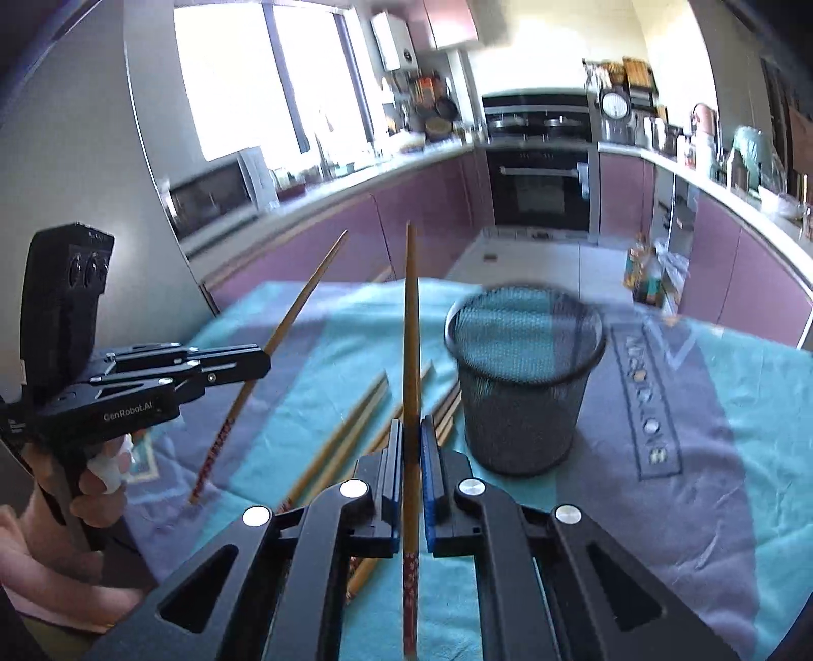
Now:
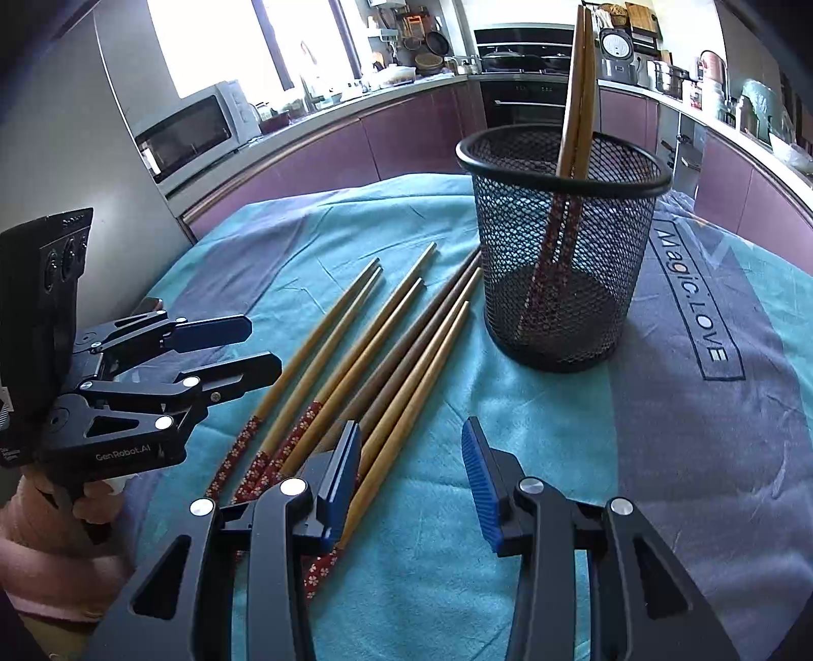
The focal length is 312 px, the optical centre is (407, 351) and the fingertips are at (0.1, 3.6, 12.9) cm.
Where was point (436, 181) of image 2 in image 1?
[437, 291]
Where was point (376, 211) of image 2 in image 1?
[385, 321]
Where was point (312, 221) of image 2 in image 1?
[330, 326]
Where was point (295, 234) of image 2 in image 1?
[315, 335]
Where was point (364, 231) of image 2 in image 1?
[374, 339]
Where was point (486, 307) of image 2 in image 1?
[465, 426]
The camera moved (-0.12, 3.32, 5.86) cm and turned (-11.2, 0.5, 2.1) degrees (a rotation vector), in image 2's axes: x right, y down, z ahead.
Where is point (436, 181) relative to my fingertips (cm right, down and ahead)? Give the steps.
Same point in image 1: (437, 291)
Lens distortion: too large to triangulate
Depth: about 28.4 cm
Right of the camera: about 3.0 cm
Down from the camera: about -17.4 cm
From the fingertips = (right, down, depth) - fingertips = (3.0, -17.4, 28.4) - (0.1, 3.6, 12.9) = (2.9, -21.0, 15.5) cm
Is that point where the fingertips would close? no
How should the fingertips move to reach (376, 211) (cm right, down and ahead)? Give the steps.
Same point in image 1: (385, 321)
Lens distortion: too large to triangulate
Depth: about 26.9 cm
Right of the camera: about -2.9 cm
Down from the camera: about -13.1 cm
From the fingertips = (right, down, depth) - fingertips = (-2.9, -13.1, 26.9) - (0.1, 3.6, 12.9) = (-3.0, -16.7, 14.0) cm
Is that point where the fingertips would close? no
